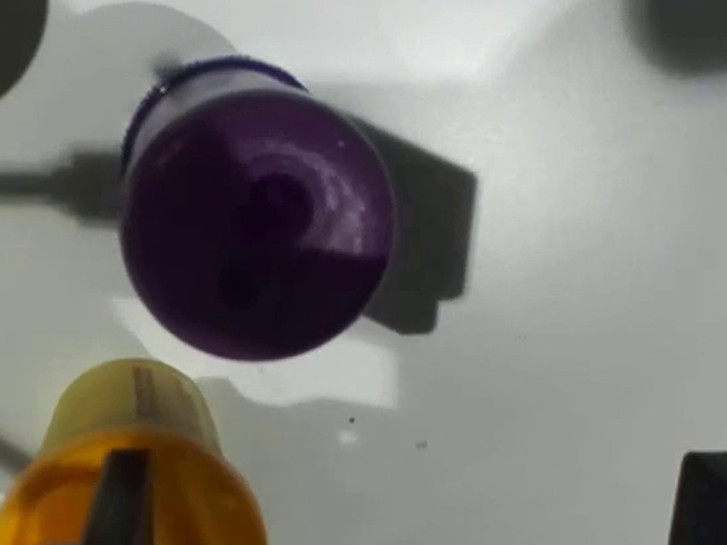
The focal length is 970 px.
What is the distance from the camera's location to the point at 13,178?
201 mm

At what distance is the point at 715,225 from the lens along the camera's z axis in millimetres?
239

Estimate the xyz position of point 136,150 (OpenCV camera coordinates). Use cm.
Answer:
(-4.0, -2.2, 17.0)

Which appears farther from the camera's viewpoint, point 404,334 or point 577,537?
point 577,537

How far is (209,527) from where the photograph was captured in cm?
17.6

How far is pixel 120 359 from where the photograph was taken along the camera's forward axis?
218 millimetres

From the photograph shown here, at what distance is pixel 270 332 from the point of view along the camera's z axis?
6.36 inches

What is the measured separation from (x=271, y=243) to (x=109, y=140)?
6.5 centimetres

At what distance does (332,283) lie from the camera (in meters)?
0.161

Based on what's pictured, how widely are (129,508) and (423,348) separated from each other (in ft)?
0.377

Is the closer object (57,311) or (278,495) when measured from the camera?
(57,311)

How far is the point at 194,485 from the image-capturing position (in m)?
0.173

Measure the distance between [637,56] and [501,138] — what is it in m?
0.032

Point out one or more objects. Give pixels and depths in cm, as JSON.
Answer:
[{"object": "orange cup", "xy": [215, 531], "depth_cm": 17.6}, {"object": "purple cup", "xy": [255, 225], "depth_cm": 15.5}]

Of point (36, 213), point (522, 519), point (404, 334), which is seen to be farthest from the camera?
point (522, 519)

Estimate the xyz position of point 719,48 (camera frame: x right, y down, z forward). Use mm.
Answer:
(75, -47, 225)

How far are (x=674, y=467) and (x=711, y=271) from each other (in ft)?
0.172

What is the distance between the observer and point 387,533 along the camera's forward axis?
249 millimetres
